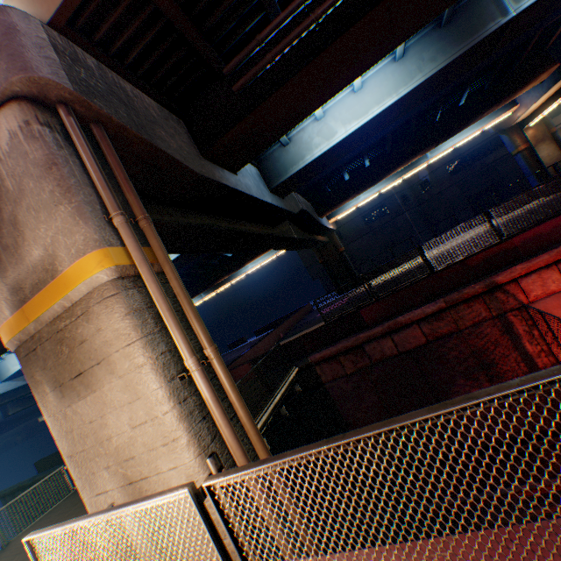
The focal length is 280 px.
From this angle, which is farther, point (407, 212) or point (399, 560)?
point (407, 212)

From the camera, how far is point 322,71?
7.36 m

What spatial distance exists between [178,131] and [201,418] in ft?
23.2

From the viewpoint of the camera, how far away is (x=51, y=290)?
459 cm

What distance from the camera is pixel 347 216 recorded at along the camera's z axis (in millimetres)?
43156

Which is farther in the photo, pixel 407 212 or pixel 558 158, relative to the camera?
pixel 407 212

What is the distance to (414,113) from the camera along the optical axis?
1761 cm

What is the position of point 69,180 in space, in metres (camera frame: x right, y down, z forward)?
(-3.34, -1.59, 4.45)

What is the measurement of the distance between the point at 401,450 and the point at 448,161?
3921 cm

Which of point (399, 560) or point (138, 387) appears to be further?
point (138, 387)

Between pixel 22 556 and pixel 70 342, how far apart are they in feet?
27.8

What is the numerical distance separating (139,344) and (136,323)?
0.32 meters

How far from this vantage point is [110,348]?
4.38 m

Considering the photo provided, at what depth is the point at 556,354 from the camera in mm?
9617

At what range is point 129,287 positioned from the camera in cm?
452

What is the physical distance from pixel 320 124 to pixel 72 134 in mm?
10026

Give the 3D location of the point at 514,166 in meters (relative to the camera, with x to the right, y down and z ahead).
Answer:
(30.03, -14.59, 36.06)

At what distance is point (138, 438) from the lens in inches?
173

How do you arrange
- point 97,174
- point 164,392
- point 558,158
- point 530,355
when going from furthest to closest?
point 558,158, point 530,355, point 97,174, point 164,392

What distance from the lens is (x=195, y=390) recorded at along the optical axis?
4641 millimetres

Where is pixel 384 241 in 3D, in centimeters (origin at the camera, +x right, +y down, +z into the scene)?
(1550, -582, 4184)

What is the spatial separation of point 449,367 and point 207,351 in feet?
33.8

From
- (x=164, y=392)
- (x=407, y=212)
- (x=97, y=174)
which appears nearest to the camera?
(x=164, y=392)
